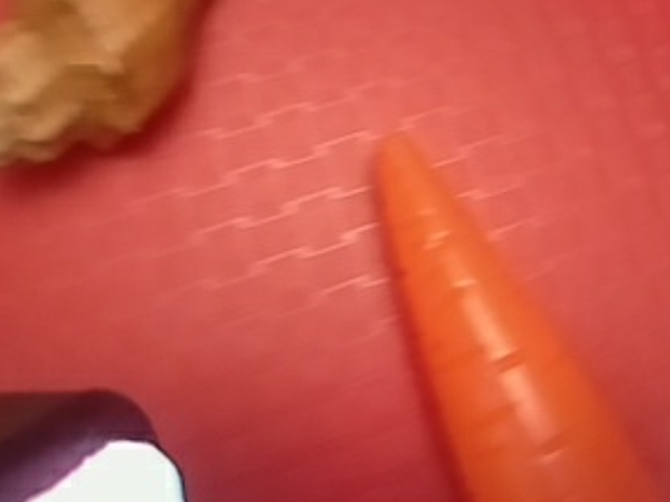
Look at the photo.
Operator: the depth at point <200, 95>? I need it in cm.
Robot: That's 13.6 cm.
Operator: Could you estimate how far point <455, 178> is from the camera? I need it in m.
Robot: Roughly 0.138 m.
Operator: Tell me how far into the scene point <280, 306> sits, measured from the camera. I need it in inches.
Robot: 5.3 in.
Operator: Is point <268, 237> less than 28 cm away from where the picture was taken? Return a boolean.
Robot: true
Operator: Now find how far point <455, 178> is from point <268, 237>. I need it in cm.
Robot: That's roughly 3.4 cm.
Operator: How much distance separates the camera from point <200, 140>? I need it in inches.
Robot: I'd estimate 5.3 in.
